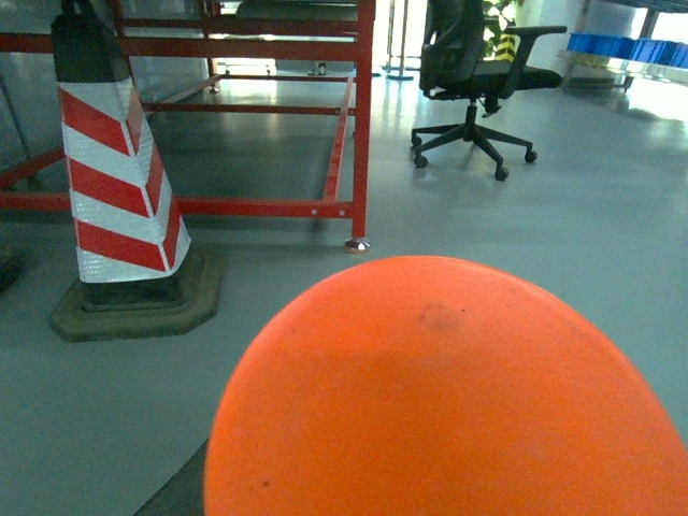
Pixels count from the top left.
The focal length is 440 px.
| pixel (446, 307) vs pixel (474, 42) closest | pixel (446, 307) |
| pixel (182, 277)/pixel (371, 418) closer to camera | pixel (371, 418) |
| pixel (99, 248) depth estimate | 94 centimetres |
| direct distance pixel (446, 307)–pixel (371, 418) | 3 centimetres |
| pixel (105, 354) depth | 92 centimetres |
